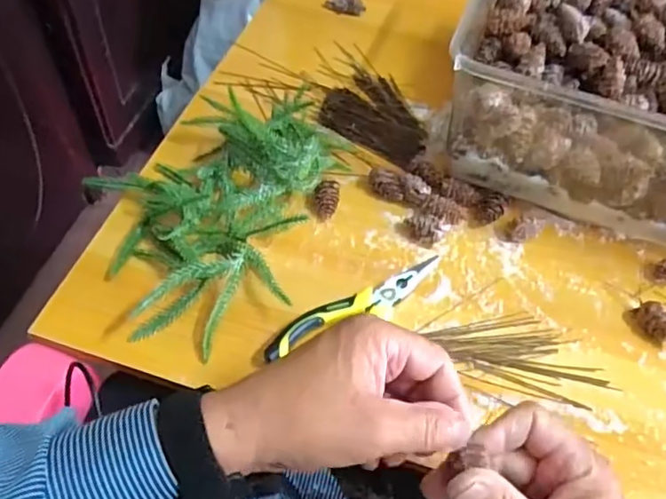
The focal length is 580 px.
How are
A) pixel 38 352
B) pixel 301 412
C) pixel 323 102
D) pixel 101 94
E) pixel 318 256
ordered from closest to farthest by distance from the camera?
pixel 301 412
pixel 38 352
pixel 318 256
pixel 323 102
pixel 101 94

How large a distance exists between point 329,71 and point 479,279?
28.1cm

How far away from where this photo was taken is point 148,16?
1.044 metres

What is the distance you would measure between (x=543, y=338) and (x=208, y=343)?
0.830ft

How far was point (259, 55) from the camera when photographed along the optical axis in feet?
2.019

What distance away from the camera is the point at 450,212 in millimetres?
493

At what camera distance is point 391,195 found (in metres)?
0.511

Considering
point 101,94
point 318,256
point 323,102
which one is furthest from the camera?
point 101,94

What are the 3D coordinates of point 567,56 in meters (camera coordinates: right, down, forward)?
(0.214, -0.176, 0.532)

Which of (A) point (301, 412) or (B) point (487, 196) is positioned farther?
(B) point (487, 196)

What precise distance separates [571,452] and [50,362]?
34.1 cm

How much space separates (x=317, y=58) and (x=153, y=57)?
583 mm

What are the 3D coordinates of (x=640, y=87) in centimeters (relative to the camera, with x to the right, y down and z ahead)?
(28.3, -14.9, 53.7)

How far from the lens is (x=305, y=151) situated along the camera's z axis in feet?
1.532

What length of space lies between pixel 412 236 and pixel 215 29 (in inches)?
25.04

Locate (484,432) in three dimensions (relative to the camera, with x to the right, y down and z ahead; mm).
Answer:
(82, 99, 316)

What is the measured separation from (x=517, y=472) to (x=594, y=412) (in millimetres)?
128

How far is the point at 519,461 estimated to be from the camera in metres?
0.322

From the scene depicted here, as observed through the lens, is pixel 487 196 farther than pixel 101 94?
No

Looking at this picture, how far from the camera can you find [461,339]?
442mm

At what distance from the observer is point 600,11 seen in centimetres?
55.0

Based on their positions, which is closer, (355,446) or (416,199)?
(355,446)

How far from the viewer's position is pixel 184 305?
1.436ft
